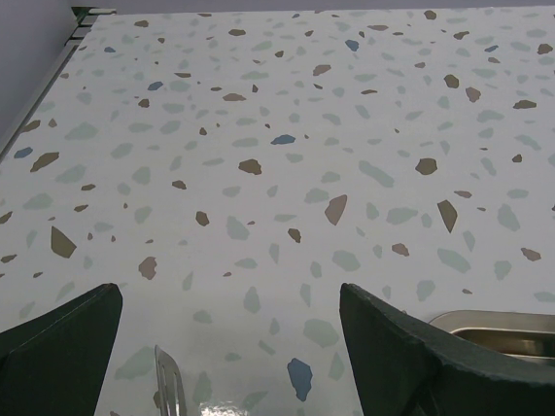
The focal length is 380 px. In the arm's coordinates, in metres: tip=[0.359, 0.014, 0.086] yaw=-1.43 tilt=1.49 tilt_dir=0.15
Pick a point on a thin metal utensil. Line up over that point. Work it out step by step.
Thin metal utensil: at (173, 410)
Where the gripper would land: (247, 358)
Error right in the picture ≈ -0.038 m
Error up in the picture ≈ -0.026 m
Picture right, in the arm's axes = (cos(yaw), sin(yaw)) = (cos(-1.43), sin(-1.43)) = (0.140, -0.990)
Picture up, in the arm's axes = (-sin(yaw), cos(yaw)) = (0.990, 0.140)
Move = error right * picture right + error up * picture up = -0.038 * (0.140, -0.990) + (-0.026) * (0.990, 0.140) = (-0.031, 0.034) m
Target = tip + move = (0.359, 0.014) + (-0.031, 0.034) = (0.328, 0.048) m
Length of the move = sqrt((-0.031)^2 + 0.034^2) = 0.046 m
Lined up to begin with (within 0.02 m)? 0.046 >= 0.02, so no
